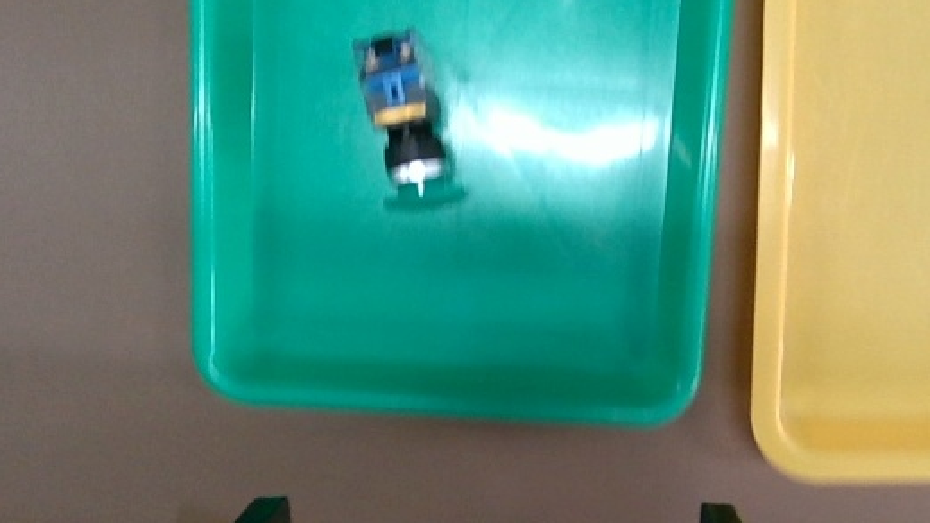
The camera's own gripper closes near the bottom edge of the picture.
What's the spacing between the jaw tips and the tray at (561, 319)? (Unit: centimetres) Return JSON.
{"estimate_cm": 20.3}

